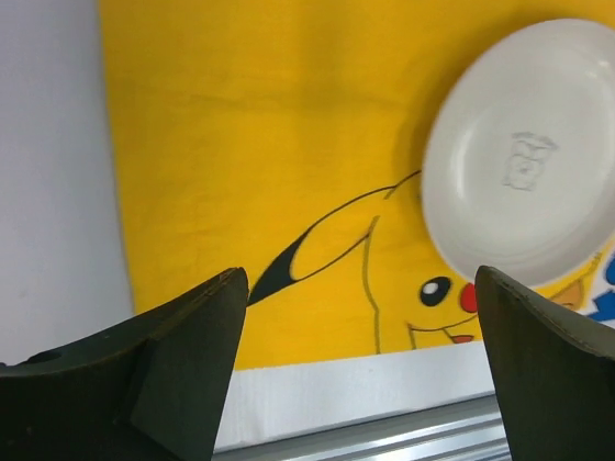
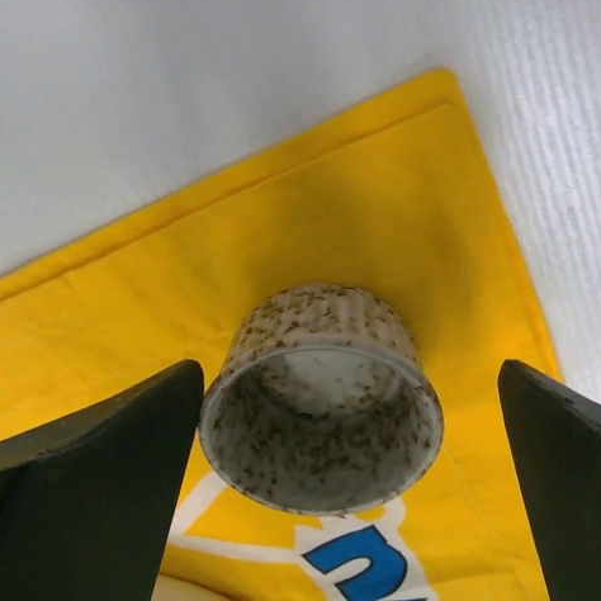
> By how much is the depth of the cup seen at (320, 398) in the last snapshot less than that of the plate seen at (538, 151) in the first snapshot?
14.7 cm
